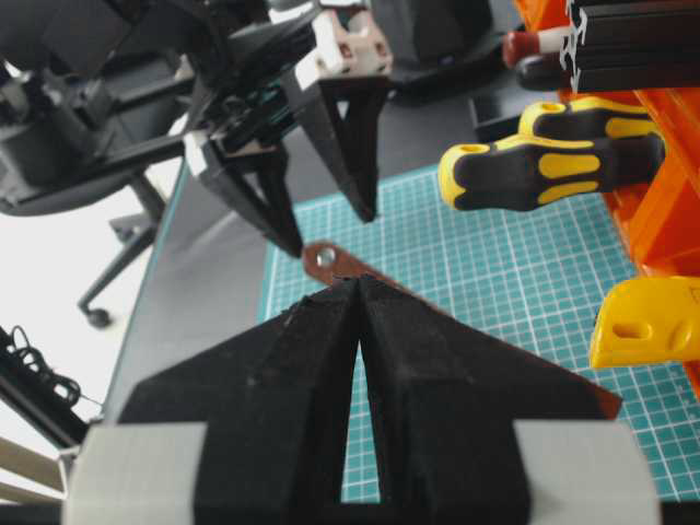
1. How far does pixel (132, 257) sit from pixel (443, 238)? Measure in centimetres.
Approx. 140.0 cm.
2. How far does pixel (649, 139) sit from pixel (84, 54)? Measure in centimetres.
Approx. 25.1 cm.
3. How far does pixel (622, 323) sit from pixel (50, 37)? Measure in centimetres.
Approx. 26.0 cm.
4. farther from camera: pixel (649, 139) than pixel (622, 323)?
Yes.
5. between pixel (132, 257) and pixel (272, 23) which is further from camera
Pixel (132, 257).
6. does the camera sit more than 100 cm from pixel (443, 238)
No.
